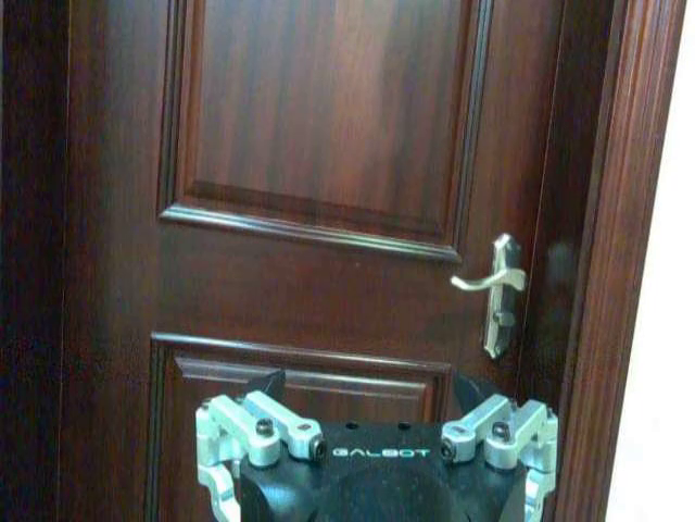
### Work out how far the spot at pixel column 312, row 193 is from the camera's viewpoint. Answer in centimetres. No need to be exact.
54 cm

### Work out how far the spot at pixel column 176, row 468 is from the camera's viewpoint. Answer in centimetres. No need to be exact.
56 cm

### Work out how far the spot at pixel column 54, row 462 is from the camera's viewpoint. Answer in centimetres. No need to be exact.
52 cm

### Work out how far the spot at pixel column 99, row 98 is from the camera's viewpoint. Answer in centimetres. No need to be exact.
49 cm

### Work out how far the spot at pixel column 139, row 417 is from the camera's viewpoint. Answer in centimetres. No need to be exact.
54 cm

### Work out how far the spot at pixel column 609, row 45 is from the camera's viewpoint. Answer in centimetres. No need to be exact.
47 cm

